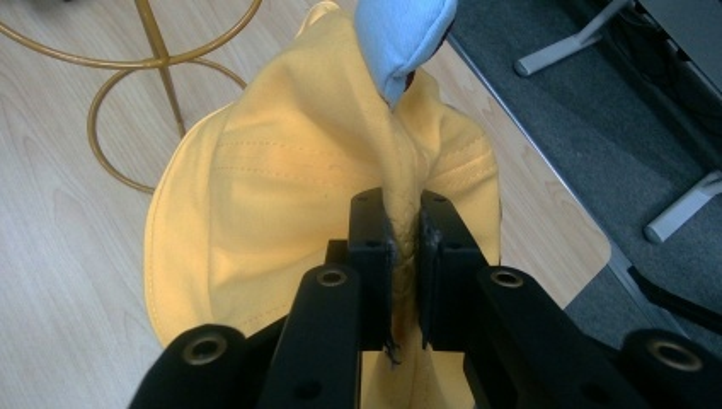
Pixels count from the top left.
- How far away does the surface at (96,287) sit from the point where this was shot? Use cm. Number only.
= 30.7
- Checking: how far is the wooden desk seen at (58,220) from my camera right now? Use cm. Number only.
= 31.6
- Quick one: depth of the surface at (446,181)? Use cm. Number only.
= 13.9
